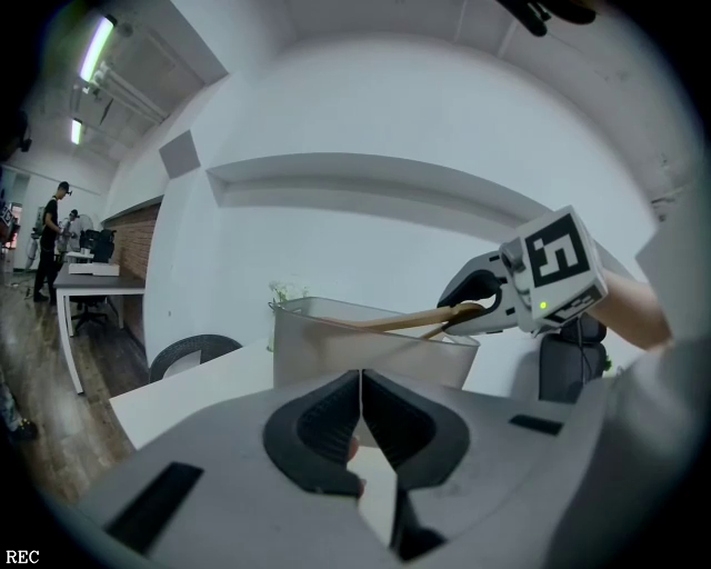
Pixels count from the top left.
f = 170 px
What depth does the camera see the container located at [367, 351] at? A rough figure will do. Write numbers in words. twenty-two centimetres
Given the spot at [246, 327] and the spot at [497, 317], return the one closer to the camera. the spot at [497, 317]
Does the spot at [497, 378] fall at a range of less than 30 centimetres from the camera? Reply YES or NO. NO
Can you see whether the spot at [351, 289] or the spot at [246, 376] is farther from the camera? the spot at [351, 289]
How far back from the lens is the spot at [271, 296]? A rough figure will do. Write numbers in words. sixty-seven centimetres
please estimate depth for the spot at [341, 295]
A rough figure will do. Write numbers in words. sixty-three centimetres
